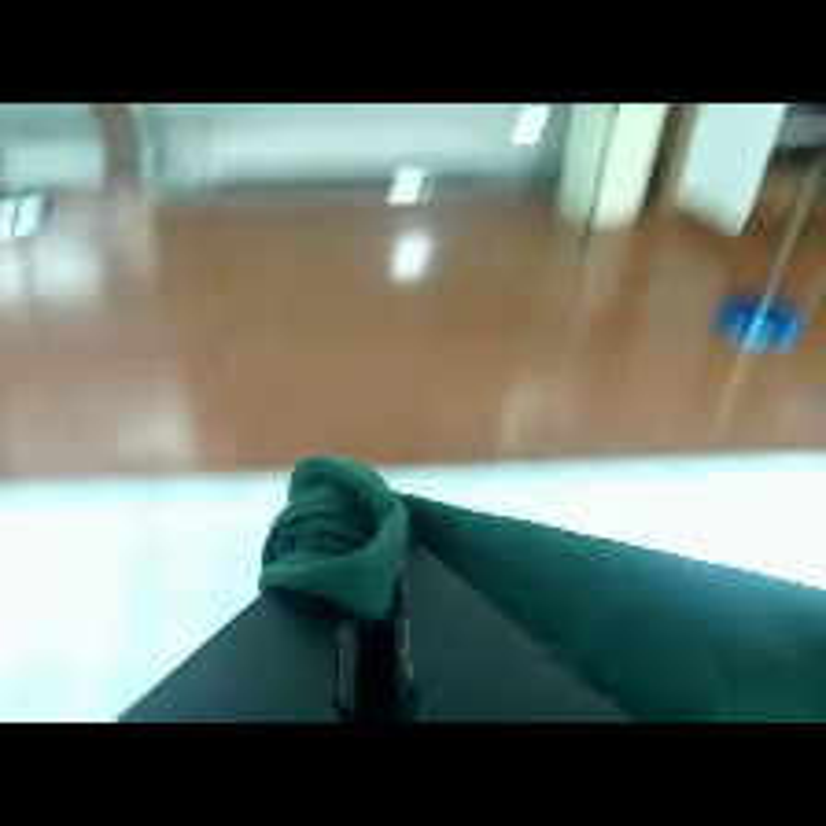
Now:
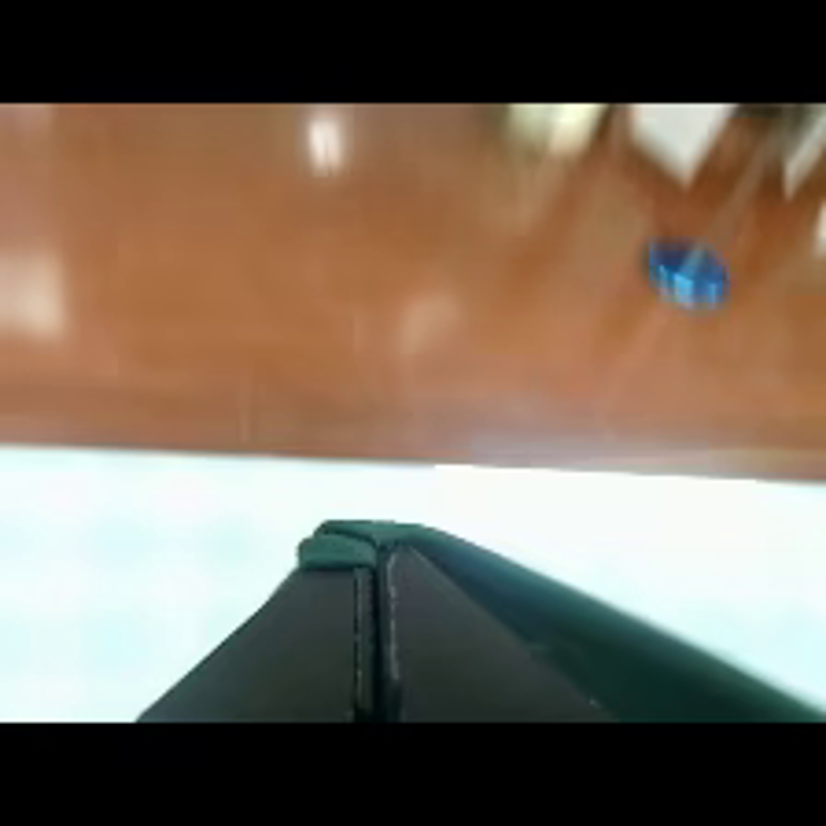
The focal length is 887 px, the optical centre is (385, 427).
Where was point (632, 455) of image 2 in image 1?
[644, 447]
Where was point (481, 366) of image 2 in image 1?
[511, 393]
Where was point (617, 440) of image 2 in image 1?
[631, 436]
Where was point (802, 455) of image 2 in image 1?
[803, 432]
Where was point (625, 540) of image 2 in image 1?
[636, 510]
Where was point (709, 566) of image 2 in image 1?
[712, 523]
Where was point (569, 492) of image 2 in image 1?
[587, 478]
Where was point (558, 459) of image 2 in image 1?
[579, 455]
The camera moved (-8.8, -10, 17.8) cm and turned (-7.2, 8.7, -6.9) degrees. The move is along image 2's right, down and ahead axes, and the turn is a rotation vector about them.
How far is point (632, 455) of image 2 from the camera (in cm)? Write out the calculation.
In image 1: (644, 447)
Lens distortion: small
Corrected for the turn = (644, 447) rotated by (7.2, -8.7, 6.9) degrees = (506, 359)
Parallax in x = 506 - 632 = -126 px
Pixels from centre = 506 - 385 = 121 px
Depth = (focal length · move right - pixels from centre · move ahead) / parallax = (887 · (-8.8) - 121 · 17.8) / (-126) = (-7805.6 - 2153.8) / (-126) = -9959.4 / (-126) = 79.0 cm
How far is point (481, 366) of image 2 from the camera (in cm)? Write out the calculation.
In image 1: (511, 393)
Lens distortion: small
Corrected for the turn = (511, 393) rotated by (7.2, -8.7, 6.9) degrees = (386, 289)
Parallax in x = 386 - 481 = -95 px
Pixels from centre = 386 - 385 = 1 px
Depth = (focal length · move right - pixels from centre · move ahead) / parallax = (887 · (-8.8) - 1 · 17.8) / (-95) = (-7805.6 - 17.8) / (-95) = -7823.4 / (-95) = 82.4 cm
